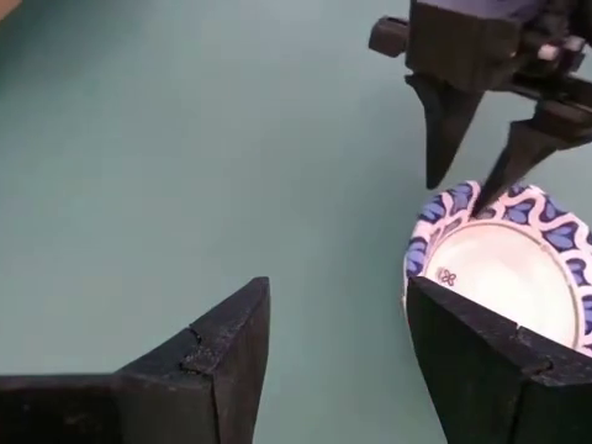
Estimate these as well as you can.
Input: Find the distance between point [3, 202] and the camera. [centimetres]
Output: 24.9 cm.
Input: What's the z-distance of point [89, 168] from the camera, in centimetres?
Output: 26.9 cm.
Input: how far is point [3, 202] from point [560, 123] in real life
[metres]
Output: 0.329 m.
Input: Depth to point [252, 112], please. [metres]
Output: 0.314 m.
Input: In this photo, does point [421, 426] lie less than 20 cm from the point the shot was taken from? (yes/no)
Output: No.
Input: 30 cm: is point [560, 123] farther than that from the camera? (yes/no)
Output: No.
